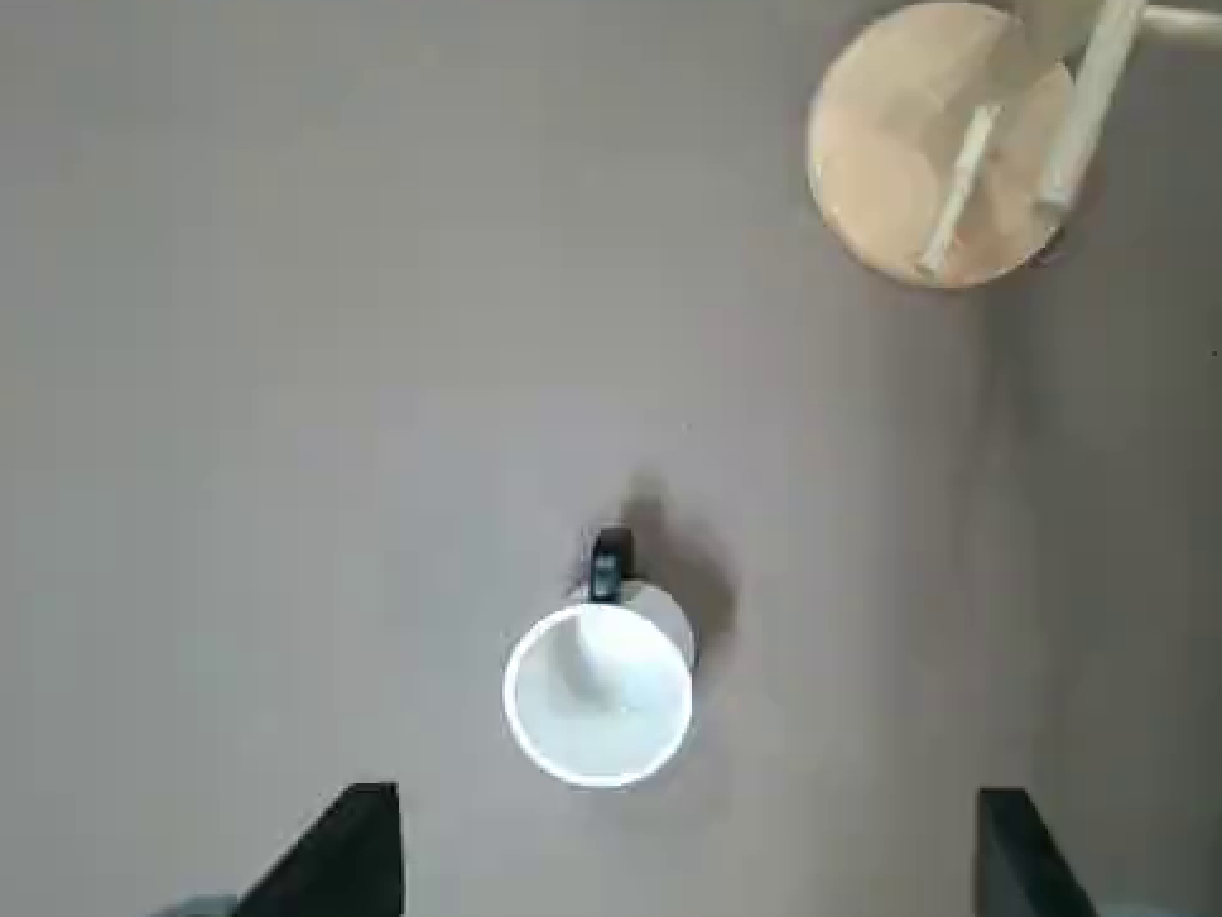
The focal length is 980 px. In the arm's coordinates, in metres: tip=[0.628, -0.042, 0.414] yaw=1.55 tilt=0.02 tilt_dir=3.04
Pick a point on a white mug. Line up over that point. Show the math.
White mug: at (599, 673)
Going straight down, the gripper lands at: (743, 493)
Error right in the picture ≈ -0.087 m
Error up in the picture ≈ -0.108 m
Picture right, in the arm's axes = (cos(yaw), sin(yaw)) = (cos(1.55), sin(1.55)) = (0.021, 1.000)
Picture up, in the arm's axes = (-sin(yaw), cos(yaw)) = (-1.000, 0.021)
Move = error right * picture right + error up * picture up = -0.087 * (0.021, 1.000) + (-0.108) * (-1.000, 0.021) = (0.106, -0.089) m
Goal = tip + move = (0.628, -0.042) + (0.106, -0.089) = (0.734, -0.131) m
Length of the move = sqrt(0.106^2 + (-0.089)^2) = 0.138 m
Lined up already (within 0.02 m)? 0.138 >= 0.02, so no
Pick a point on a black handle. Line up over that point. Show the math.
Black handle: at (617, 546)
Going straight down, the gripper lands at: (743, 493)
Error right in the picture ≈ -0.068 m
Error up in the picture ≈ -0.023 m
Picture right, in the arm's axes = (cos(yaw), sin(yaw)) = (cos(1.55), sin(1.55)) = (0.021, 1.000)
Picture up, in the arm's axes = (-sin(yaw), cos(yaw)) = (-1.000, 0.021)
Move = error right * picture right + error up * picture up = -0.068 * (0.021, 1.000) + (-0.023) * (-1.000, 0.021) = (0.022, -0.068) m
Goal = tip + move = (0.628, -0.042) + (0.022, -0.068) = (0.650, -0.110) m
Length of the move = sqrt(0.022^2 + (-0.068)^2) = 0.071 m
Lined up already (within 0.02 m)? 0.071 >= 0.02, so no
